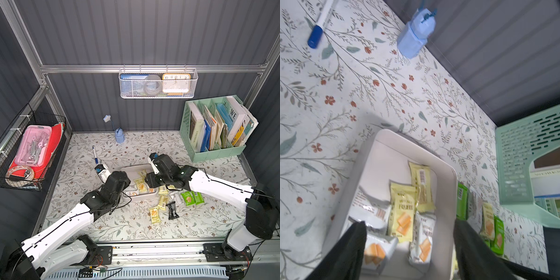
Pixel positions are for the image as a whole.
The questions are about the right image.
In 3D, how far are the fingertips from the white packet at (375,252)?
The gap is 15.8 cm.
